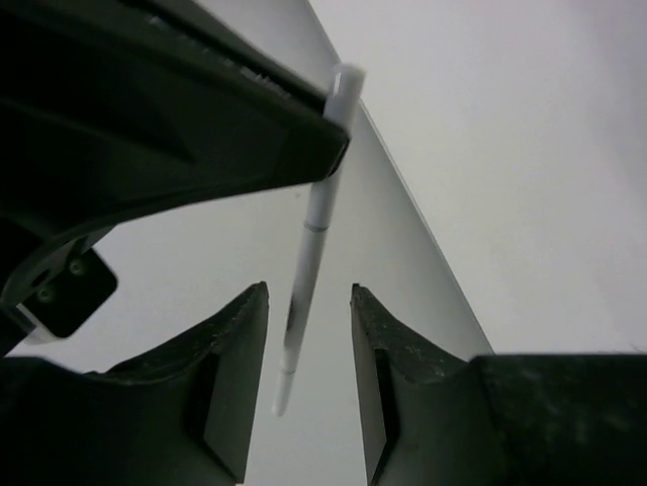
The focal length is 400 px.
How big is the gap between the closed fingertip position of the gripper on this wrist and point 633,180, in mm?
230

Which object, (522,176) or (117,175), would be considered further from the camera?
(522,176)

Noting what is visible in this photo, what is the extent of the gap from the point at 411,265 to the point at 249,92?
0.548 metres

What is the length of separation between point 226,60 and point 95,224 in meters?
0.056

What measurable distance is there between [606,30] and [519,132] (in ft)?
0.330

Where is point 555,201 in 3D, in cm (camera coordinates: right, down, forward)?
(18.3, -3.3, 31.5)

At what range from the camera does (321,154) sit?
84 millimetres

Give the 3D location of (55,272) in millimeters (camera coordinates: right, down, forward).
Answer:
(-109, 12, 157)

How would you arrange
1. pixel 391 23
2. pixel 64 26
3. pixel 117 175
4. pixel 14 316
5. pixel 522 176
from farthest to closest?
pixel 391 23
pixel 522 176
pixel 14 316
pixel 117 175
pixel 64 26

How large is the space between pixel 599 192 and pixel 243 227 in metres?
0.456

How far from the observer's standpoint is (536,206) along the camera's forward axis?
0.338m

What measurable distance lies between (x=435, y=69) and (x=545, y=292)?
0.241m

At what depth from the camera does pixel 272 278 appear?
589mm

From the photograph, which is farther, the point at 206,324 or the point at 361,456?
the point at 361,456

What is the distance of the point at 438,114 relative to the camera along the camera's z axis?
1.372 feet

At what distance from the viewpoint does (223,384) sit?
3.41 inches

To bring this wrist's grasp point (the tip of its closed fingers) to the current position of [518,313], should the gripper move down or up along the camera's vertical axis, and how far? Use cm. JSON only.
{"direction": "down", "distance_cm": 5.9}

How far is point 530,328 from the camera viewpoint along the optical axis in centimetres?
42.4

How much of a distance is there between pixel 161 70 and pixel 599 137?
0.279m

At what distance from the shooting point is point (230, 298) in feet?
1.904

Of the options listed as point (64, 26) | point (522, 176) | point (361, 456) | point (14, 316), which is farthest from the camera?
point (361, 456)

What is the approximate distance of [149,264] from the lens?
0.581 metres

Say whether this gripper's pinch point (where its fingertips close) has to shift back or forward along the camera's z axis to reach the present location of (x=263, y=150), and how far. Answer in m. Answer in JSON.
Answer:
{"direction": "back", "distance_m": 0.065}

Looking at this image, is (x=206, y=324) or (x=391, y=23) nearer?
(x=206, y=324)

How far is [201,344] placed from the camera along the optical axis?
0.089 meters

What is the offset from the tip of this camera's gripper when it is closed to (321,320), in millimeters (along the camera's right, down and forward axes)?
(-1, 94, 432)

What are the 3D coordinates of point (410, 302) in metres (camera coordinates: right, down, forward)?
(0.125, 0.088, 0.593)
